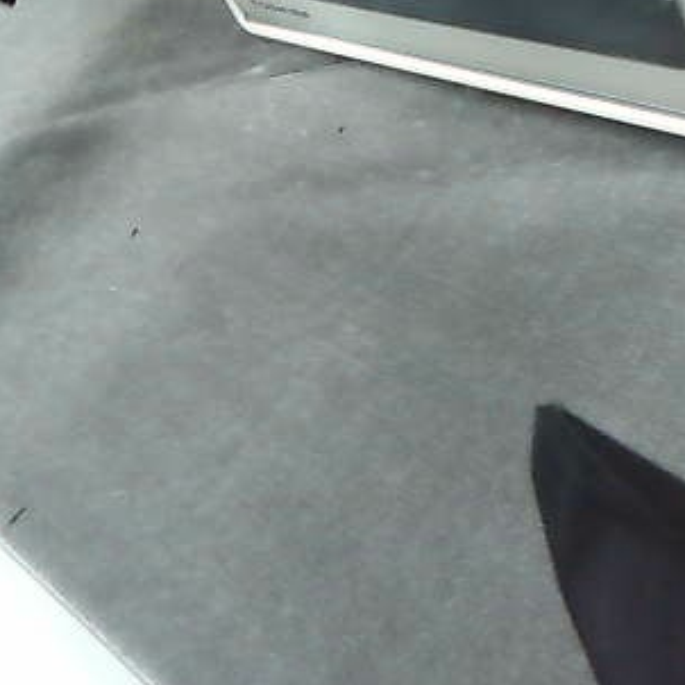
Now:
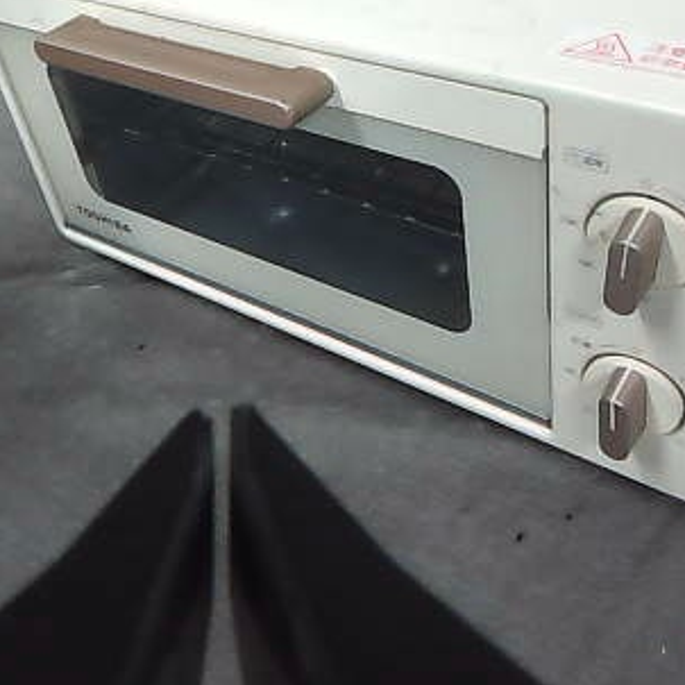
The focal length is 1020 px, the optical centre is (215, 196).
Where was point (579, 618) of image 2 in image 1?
out of view
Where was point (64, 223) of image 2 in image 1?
[244, 18]
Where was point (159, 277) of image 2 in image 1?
[350, 56]
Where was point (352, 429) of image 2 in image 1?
[579, 182]
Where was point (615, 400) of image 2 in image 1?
out of view
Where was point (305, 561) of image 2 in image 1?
on the gripper
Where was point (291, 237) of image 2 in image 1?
out of view
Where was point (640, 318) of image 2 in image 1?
out of view
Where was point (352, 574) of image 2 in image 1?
on the gripper
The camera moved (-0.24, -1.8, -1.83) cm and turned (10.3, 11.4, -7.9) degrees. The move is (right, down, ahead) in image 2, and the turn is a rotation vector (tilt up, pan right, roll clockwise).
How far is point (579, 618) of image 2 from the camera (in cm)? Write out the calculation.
Same point in image 1: out of view, so can't triangulate
Depth by eye ≈ 39.2 cm
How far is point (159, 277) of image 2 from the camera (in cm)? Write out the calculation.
Same point in image 1: (350, 56)
Lens distortion: small
With the camera's turn undone = (350, 56) rotated by (-10.3, -11.4, 7.9) degrees = (151, 246)
Parallax in y = 246 − 277 = -31 px
Pixels from centre = 246 − 196 = 50 px
Depth = (focal length × move down − pixels from centre × move ahead) ÷ parallax = (1020 × (-1.8) − 50 × (-1.83)) ÷ (-31) = (-1836 − (-91.5)) ÷ (-31) = -1744.5 ÷ (-31) = 56.3 cm
